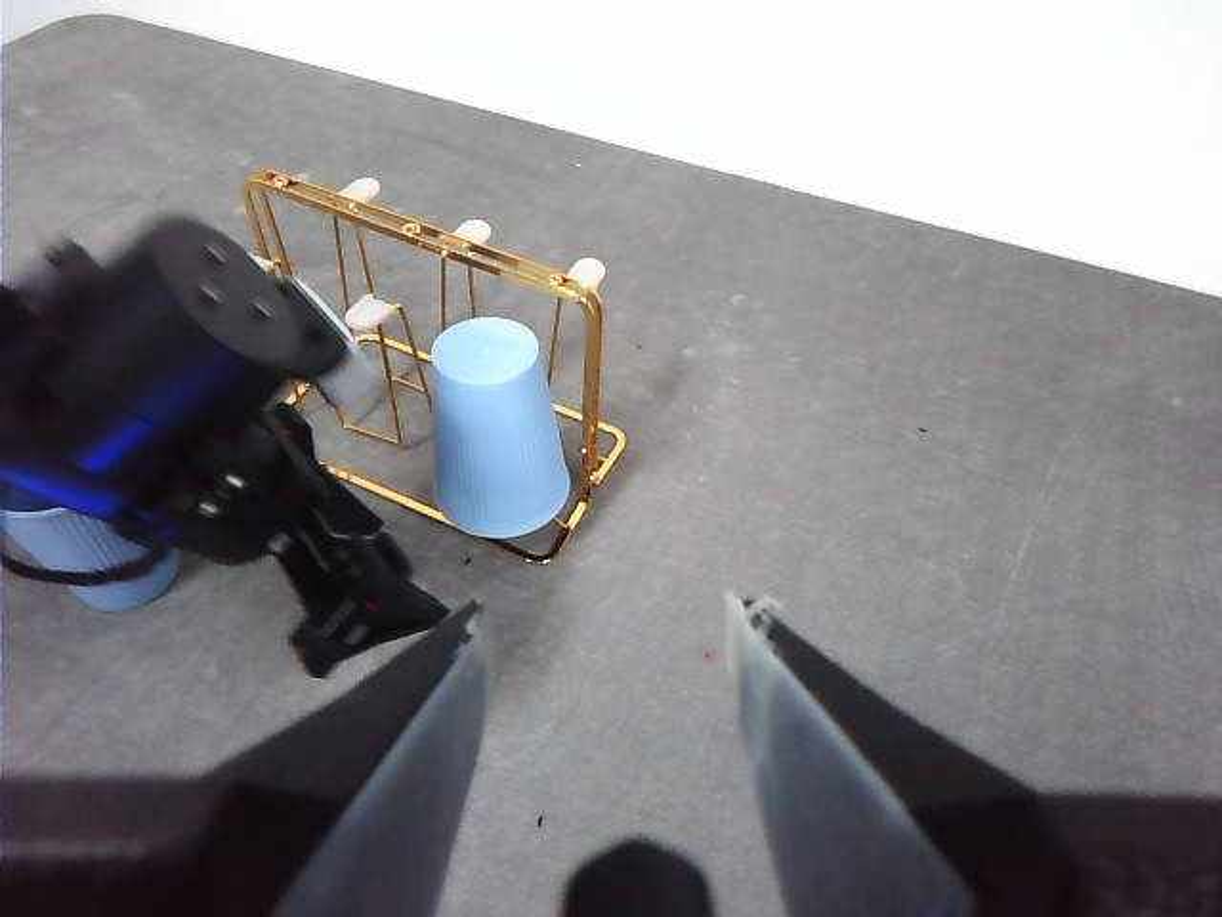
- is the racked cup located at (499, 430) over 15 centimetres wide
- no
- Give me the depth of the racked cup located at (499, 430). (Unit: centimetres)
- 44.5 centimetres
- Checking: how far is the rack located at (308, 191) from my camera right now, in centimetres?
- 50.9 centimetres
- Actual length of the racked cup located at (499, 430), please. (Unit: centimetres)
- 12.7 centimetres
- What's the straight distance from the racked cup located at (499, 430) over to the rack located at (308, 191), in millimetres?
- 197 millimetres
